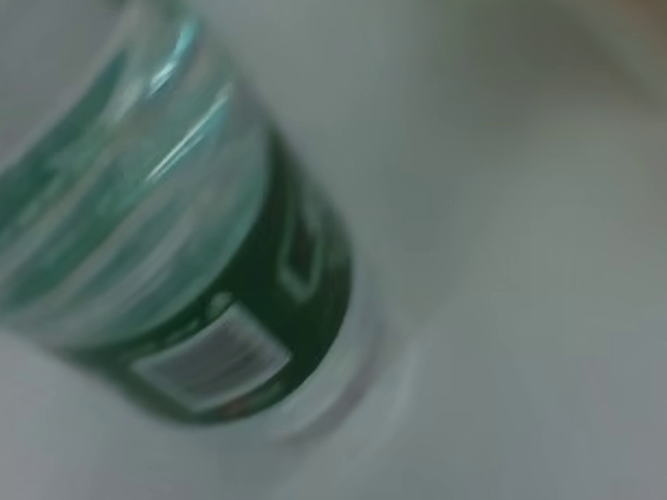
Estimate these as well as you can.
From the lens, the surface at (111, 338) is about 0.21 meters away.
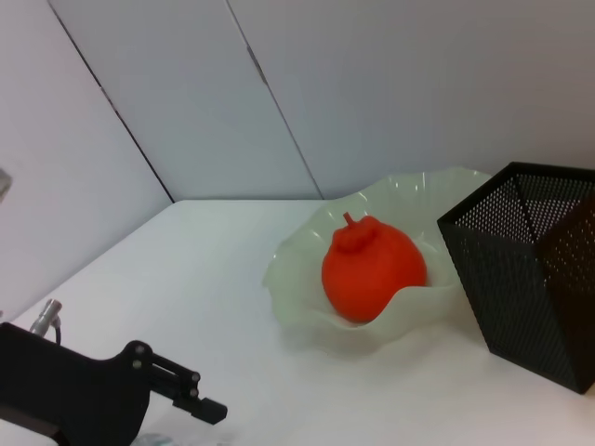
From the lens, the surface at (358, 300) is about 0.45 meters away.
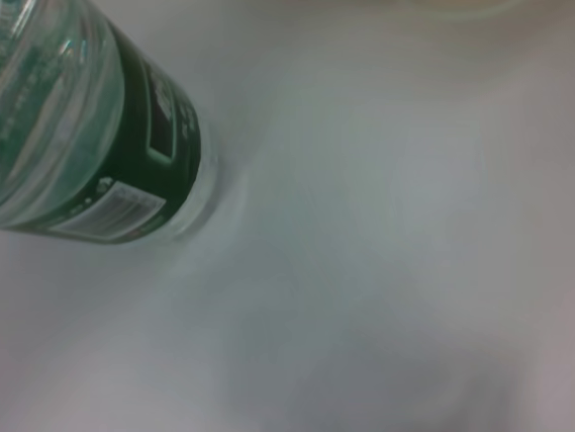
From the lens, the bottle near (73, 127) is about 0.12 meters away.
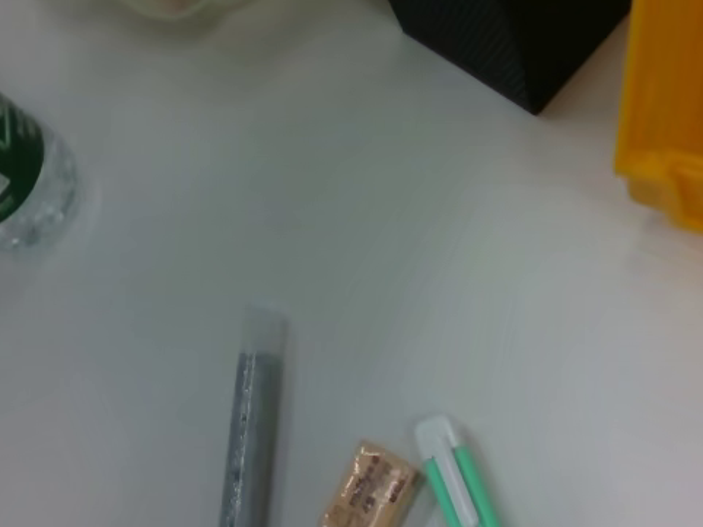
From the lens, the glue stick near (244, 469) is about 0.30 meters away.
